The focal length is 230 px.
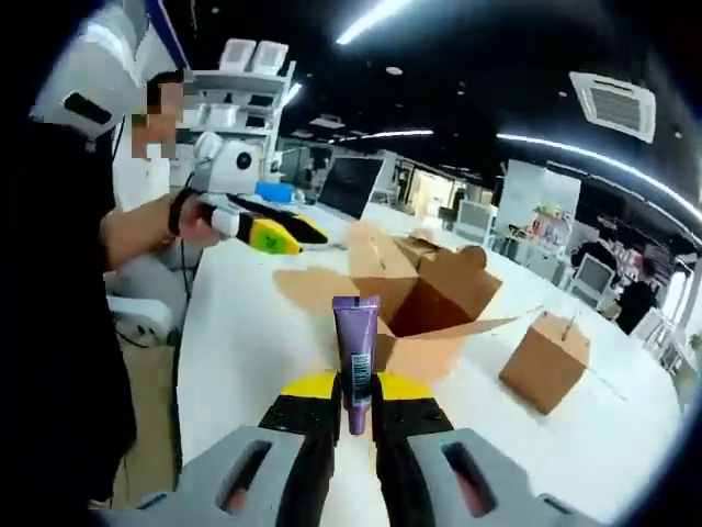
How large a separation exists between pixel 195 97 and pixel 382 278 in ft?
10.769

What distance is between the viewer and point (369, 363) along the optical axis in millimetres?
106

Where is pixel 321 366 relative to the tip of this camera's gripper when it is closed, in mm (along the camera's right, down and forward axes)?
(-46, 48, 90)

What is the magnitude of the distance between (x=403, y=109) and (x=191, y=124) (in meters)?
3.719

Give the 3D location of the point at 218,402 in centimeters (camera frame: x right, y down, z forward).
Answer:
(-11.5, 11.5, 14.3)

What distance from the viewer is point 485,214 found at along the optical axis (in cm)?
245.9

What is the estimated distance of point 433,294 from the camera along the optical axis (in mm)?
258

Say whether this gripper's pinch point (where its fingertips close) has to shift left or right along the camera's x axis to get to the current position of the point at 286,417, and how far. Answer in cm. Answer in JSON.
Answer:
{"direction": "left", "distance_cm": 3.5}

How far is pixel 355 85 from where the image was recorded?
10.063 ft

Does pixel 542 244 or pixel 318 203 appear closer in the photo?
pixel 318 203

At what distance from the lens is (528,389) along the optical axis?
194mm

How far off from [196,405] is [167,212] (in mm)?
239

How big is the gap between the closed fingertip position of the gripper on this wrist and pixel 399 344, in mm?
39

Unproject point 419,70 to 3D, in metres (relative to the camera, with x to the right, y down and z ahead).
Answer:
(0.851, -2.604, 2.199)

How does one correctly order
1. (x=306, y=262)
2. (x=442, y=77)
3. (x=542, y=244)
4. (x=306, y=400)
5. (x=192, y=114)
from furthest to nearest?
(x=542, y=244) → (x=442, y=77) → (x=192, y=114) → (x=306, y=262) → (x=306, y=400)

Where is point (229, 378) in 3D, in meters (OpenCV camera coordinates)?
(-0.116, 0.104, 0.170)

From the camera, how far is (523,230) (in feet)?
9.990

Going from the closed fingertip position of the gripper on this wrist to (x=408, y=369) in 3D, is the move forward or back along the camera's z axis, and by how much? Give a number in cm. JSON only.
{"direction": "forward", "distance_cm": 5.6}

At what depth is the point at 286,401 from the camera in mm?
75

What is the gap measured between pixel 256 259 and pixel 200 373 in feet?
0.914

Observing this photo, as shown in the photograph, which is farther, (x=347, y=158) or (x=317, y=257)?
(x=347, y=158)

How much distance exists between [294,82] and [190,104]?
2.633 m

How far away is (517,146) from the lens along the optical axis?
3.306 metres

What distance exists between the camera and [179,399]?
0.417ft

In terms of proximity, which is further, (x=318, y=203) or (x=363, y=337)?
(x=318, y=203)

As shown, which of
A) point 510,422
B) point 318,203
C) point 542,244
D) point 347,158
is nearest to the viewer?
point 510,422

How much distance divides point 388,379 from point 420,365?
0.344ft
